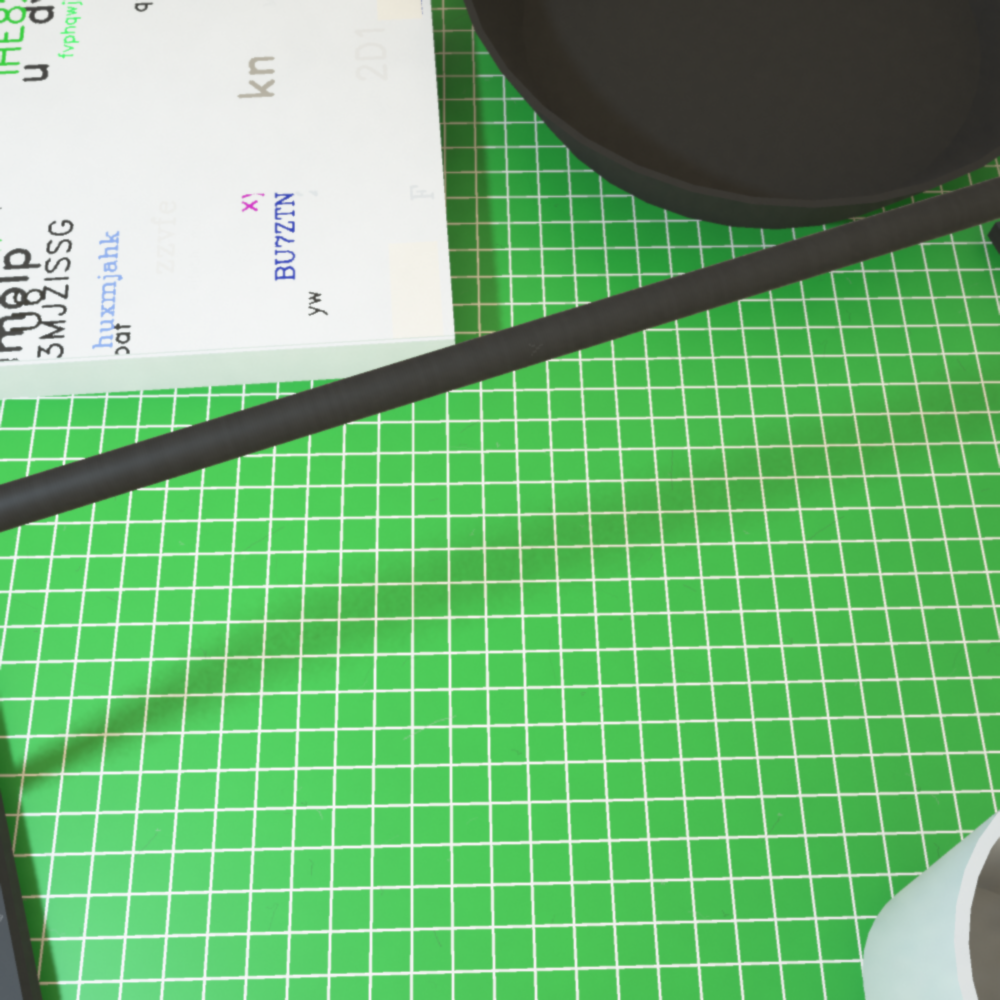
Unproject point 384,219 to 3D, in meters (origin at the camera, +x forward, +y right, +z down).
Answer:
(0.423, -0.041, -0.099)

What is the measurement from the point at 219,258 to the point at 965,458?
26.8 cm

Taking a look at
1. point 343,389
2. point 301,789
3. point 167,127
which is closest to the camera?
point 343,389

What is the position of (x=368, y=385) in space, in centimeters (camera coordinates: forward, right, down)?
(22.2, -2.4, -2.1)

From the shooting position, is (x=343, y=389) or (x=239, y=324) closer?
(x=343, y=389)

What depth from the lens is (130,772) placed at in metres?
0.37

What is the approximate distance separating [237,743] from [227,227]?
17.9 centimetres

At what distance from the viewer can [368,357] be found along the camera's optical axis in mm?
412

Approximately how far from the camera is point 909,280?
44.4 centimetres

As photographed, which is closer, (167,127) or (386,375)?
(386,375)

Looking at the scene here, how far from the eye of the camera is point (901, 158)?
461 mm

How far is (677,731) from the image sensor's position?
0.38 m

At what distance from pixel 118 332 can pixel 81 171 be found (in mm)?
70

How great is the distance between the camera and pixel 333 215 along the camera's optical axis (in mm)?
424

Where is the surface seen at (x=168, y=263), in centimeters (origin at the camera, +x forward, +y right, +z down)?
(41.5, -11.5, -8.2)

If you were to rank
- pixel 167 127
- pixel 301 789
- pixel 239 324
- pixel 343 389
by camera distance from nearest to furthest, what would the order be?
1. pixel 343 389
2. pixel 301 789
3. pixel 239 324
4. pixel 167 127

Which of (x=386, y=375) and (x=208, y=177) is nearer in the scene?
(x=386, y=375)

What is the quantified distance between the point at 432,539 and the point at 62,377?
0.455 feet

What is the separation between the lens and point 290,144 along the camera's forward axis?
43.6 cm

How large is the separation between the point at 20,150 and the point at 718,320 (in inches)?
10.26

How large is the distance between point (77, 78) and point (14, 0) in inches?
1.90

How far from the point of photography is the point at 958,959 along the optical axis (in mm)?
247

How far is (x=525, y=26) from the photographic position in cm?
48.5
